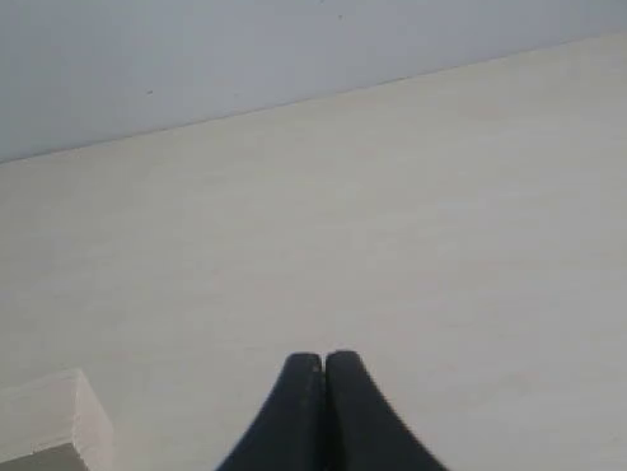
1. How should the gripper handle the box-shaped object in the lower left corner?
It should be centred in view first, then grasped gently by two opposite sides.
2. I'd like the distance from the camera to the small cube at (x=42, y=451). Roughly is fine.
~281 mm
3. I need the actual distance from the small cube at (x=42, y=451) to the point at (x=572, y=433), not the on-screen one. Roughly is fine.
~242 mm
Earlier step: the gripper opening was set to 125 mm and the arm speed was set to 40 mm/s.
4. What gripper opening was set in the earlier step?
The gripper opening was set to 125 mm.
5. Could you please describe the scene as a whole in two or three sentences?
A broad, pale surface with a faint grain fills most of the view, and a plain bluish-grey area lies beyond its slanting far edge. A light-coloured, box-shaped object is partly visible in the lower left corner. Two dark, tapering gripper fingers extend into view from the bottom, close together.
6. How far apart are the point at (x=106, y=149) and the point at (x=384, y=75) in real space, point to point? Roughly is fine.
~305 mm
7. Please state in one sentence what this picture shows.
The picture shows a pale, nearly empty surface with a light-coloured block-like object at the lower left and dark gripper fingers at the bottom edge.
